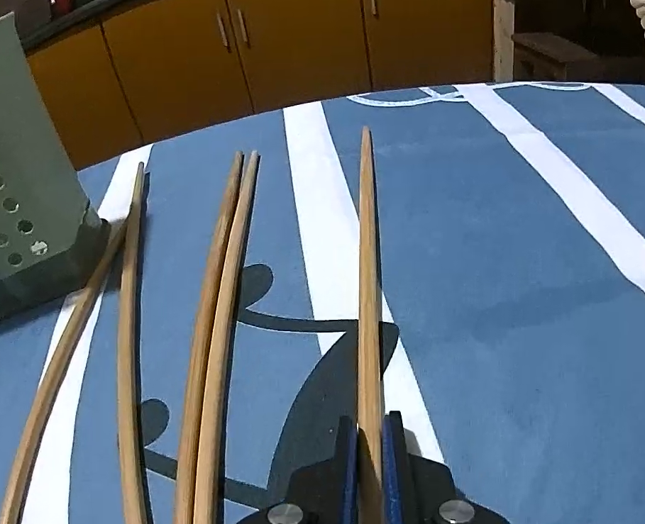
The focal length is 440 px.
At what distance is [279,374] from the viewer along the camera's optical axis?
0.147m

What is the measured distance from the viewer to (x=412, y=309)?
15.8 cm

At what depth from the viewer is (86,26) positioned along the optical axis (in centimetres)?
102.3

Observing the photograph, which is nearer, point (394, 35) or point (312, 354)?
point (312, 354)

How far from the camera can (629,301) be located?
5.55 inches

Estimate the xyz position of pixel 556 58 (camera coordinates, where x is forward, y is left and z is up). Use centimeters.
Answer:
(86.8, -54.1, 51.5)

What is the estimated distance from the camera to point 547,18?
3.603ft

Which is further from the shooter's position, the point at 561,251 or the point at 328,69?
the point at 328,69

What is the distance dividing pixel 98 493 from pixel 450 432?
12.1 cm

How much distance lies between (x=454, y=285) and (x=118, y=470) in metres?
0.142

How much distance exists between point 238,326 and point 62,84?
54.31 inches

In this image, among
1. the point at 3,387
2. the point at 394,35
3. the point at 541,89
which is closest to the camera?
the point at 3,387

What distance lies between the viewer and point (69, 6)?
52.11 inches

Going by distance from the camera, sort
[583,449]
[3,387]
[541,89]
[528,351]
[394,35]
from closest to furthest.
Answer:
[583,449]
[528,351]
[3,387]
[541,89]
[394,35]

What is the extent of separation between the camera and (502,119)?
0.862 feet

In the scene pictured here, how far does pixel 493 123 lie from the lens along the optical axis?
260mm

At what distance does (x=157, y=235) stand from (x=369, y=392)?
15.0 cm

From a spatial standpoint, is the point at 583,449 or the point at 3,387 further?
the point at 3,387

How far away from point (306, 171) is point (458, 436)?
6.65 inches

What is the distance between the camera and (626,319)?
0.444 feet

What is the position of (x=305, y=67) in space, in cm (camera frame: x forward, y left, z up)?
(124.6, 6.3, 59.7)

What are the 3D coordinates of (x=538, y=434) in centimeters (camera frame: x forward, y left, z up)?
(11.3, -6.4, -5.1)

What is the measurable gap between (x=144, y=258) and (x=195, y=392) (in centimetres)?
9.7
